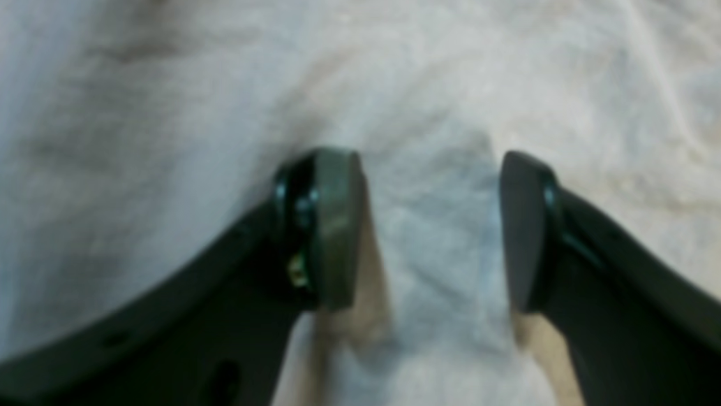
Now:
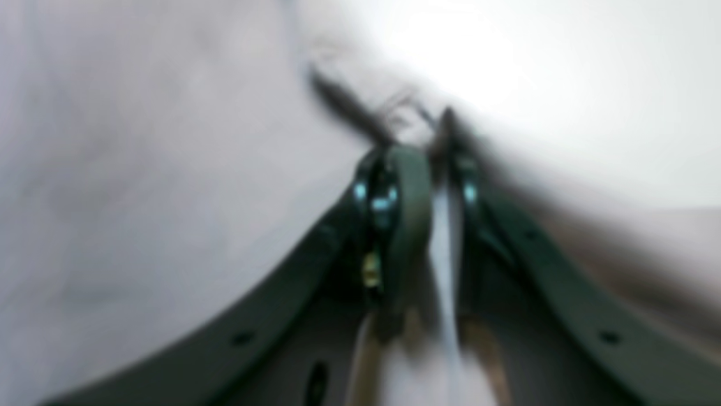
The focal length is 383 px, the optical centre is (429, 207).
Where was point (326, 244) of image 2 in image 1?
on the gripper
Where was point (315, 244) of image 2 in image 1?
on the gripper
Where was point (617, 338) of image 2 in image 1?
on the gripper
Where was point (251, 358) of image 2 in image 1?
on the gripper
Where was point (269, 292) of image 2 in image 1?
on the gripper
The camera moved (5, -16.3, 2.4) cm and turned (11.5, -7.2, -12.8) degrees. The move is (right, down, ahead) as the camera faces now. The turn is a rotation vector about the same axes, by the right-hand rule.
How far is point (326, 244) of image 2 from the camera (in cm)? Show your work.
In image 1: it moves with the camera, so can't triangulate
Depth: about 8.2 cm
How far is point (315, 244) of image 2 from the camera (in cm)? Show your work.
In image 1: it moves with the camera, so can't triangulate
Depth: about 8.2 cm
